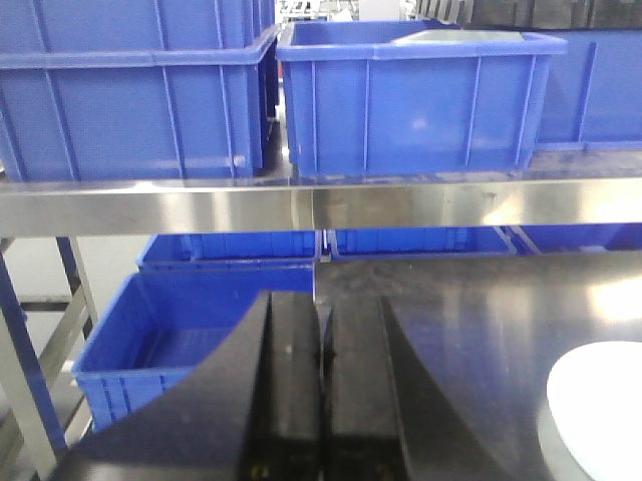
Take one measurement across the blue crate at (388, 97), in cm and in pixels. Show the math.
True size ~ 32.1 cm
Edge pixels: (286, 99), (543, 96)
Apparent size = sqrt((543 - 286)**2 + (99 - 96)**2) = 257 px
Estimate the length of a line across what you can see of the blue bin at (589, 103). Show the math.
True size ~ 17.0 cm
Edge pixels: (589, 30), (589, 148)
Apparent size = 148 - 30 = 118 px
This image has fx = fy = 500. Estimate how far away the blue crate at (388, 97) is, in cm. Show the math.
Depth = focal length * true size / apparent size = 500 * 32.1 / 257 = 62.5 cm
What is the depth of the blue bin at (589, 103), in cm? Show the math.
Depth = focal length * true size / apparent size = 500 * 17.0 / 118 = 72.0 cm
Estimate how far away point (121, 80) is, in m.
0.594
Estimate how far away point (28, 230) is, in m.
0.622
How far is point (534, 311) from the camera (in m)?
0.537
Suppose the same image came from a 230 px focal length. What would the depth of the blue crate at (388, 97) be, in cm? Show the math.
Depth = focal length * true size / apparent size = 230 * 32.1 / 257 = 28.7 cm
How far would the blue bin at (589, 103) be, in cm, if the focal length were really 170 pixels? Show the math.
Depth = focal length * true size / apparent size = 170 * 17.0 / 118 = 24.5 cm
